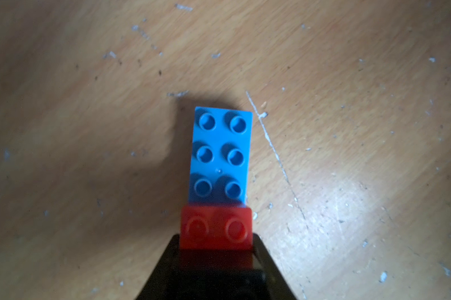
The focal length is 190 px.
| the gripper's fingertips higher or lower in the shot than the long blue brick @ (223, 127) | lower |
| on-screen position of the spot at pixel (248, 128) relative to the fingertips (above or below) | above |
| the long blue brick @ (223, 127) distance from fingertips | 5.5 centimetres |
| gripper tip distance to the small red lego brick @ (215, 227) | 1.6 centimetres |
